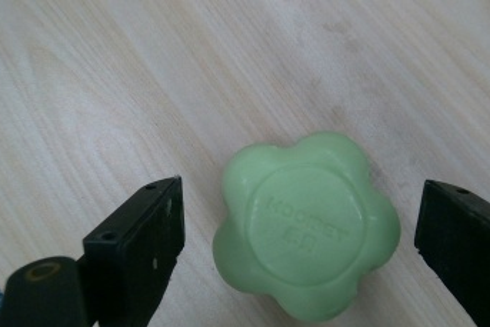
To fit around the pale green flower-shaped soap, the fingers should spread 60 millimeters.
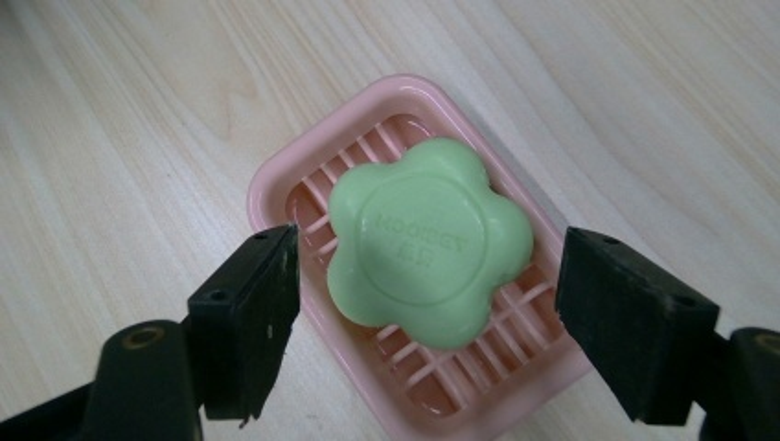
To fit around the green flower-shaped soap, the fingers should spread 57 millimeters.
